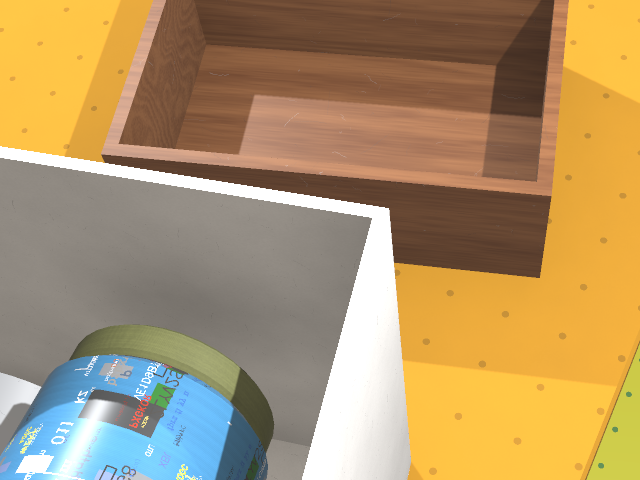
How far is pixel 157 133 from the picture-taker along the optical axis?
0.590 m

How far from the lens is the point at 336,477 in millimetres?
317

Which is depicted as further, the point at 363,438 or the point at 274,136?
the point at 274,136

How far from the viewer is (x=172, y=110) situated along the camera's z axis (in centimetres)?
61.1

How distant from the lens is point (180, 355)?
379 mm

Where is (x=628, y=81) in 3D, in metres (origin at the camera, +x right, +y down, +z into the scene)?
(0.173, -0.089, 0.619)

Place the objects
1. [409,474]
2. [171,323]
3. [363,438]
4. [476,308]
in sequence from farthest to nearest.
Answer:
[476,308] > [409,474] > [171,323] > [363,438]

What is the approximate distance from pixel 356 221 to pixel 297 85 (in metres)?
0.317

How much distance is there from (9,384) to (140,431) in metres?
0.135

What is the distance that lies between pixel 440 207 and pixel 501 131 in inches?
4.17

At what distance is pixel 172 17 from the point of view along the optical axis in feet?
1.952

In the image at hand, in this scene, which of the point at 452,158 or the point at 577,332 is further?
the point at 452,158

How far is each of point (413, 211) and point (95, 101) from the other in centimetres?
22.7

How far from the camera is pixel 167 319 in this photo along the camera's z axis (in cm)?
43.4

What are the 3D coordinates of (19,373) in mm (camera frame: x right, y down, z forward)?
(-147, 65, 538)

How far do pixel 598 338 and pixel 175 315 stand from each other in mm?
223

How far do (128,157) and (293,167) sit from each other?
8.1cm

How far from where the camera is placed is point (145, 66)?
562 millimetres

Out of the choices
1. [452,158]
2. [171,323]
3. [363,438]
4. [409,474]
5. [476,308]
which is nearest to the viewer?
[363,438]

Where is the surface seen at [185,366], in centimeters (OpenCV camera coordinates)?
(-4.6, 4.3, 37.8)

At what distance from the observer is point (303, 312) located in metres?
0.397

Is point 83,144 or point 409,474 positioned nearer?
point 409,474

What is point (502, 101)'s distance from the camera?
0.617m
